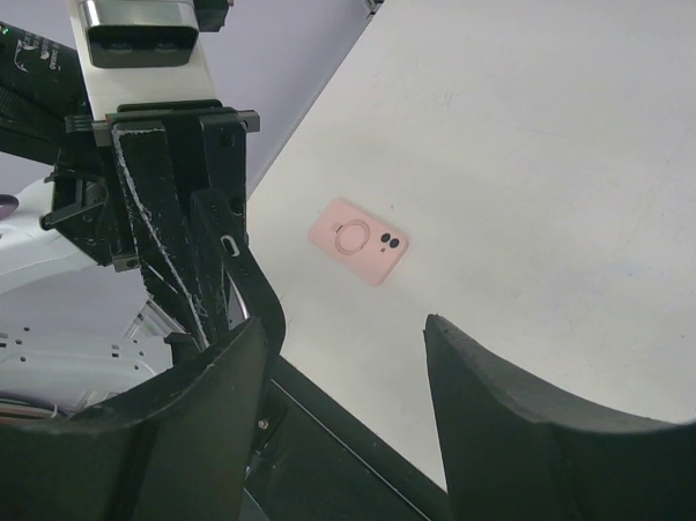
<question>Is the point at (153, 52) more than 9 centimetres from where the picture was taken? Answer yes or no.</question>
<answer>Yes.</answer>
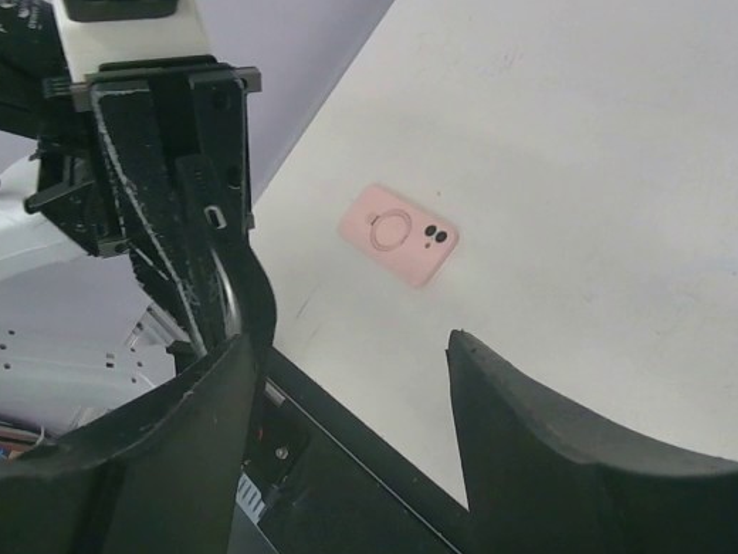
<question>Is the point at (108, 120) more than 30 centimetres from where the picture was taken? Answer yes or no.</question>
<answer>No.</answer>
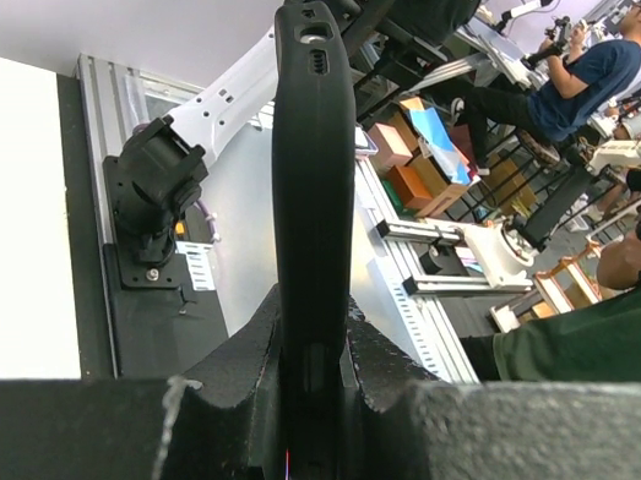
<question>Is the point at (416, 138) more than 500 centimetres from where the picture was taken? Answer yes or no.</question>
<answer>No.</answer>
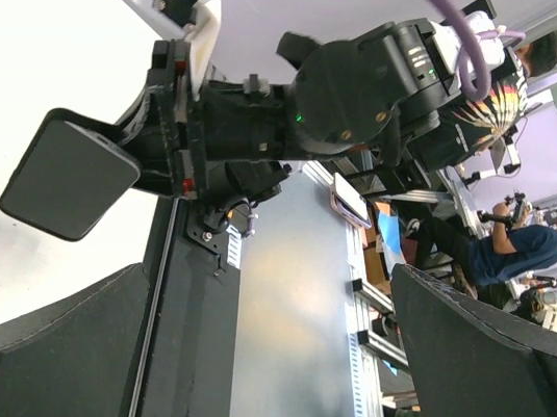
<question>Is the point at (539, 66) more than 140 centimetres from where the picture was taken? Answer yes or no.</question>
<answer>Yes.</answer>
